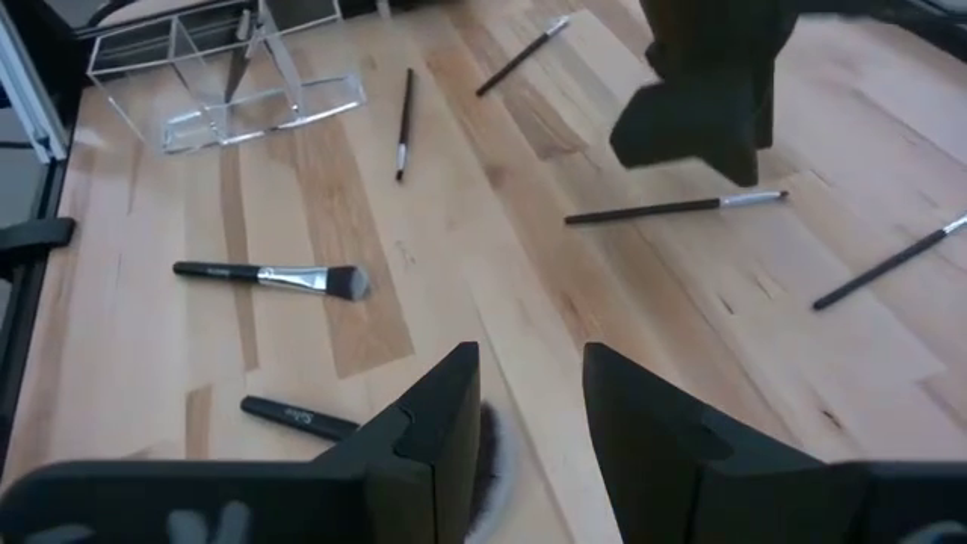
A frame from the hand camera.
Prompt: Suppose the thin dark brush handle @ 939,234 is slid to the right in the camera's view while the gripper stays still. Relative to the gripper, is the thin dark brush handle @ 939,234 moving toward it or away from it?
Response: Away from it.

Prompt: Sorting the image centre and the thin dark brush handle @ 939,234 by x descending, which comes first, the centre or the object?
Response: The object.

